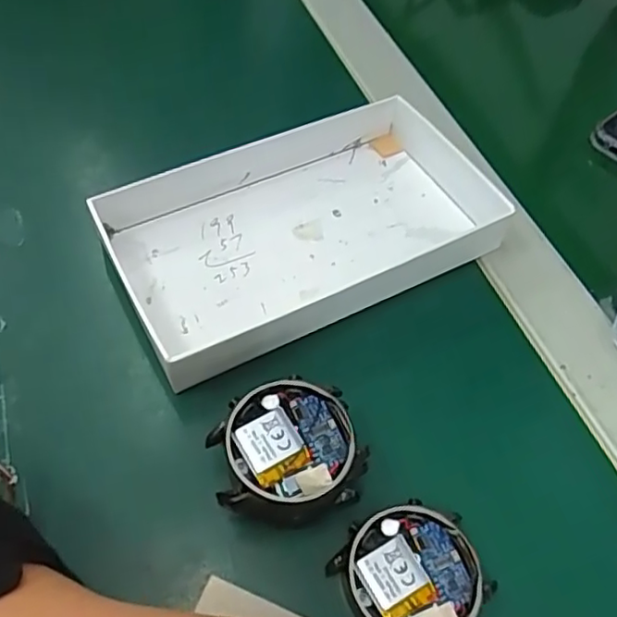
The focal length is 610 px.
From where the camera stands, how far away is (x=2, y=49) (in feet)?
1.835

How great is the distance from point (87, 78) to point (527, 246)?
1.687ft

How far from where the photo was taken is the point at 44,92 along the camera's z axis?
632 millimetres

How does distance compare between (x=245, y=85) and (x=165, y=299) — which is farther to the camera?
(x=245, y=85)

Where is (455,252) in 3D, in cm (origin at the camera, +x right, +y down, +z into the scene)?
(6.7, -2.6, 28.2)

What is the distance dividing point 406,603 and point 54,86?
2.021 feet

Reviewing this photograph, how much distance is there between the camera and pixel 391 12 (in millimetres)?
689

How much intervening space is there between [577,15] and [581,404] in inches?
25.84

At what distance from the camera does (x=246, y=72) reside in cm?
67.5

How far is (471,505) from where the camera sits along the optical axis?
23.5 cm

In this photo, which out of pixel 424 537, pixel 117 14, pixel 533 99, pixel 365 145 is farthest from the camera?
pixel 533 99

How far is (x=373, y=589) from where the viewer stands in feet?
0.683

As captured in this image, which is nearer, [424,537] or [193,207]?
[424,537]

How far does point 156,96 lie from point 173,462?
21.87 inches

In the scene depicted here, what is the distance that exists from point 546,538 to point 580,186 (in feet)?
2.669

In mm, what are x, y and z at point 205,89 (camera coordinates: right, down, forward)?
(-117, -250, 687)

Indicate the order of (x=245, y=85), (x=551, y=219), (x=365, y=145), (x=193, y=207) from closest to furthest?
(x=193, y=207), (x=365, y=145), (x=245, y=85), (x=551, y=219)

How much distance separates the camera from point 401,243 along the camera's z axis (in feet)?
0.995

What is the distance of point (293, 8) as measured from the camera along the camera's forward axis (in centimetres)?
58.1

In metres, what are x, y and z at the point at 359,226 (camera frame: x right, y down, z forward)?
(0.025, -0.041, 0.307)

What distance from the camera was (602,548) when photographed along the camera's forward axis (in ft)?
0.752

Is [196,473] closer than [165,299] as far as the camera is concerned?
Yes

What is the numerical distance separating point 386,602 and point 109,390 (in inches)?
5.24
